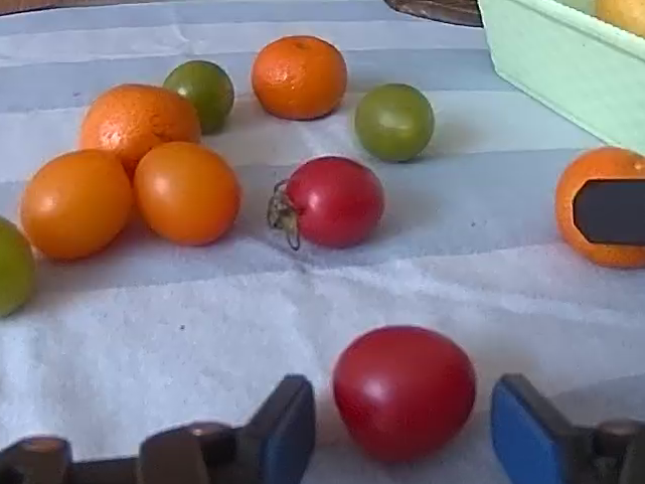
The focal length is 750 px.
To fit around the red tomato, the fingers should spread 2.9 centimetres.
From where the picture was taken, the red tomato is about 14.4 centimetres away.
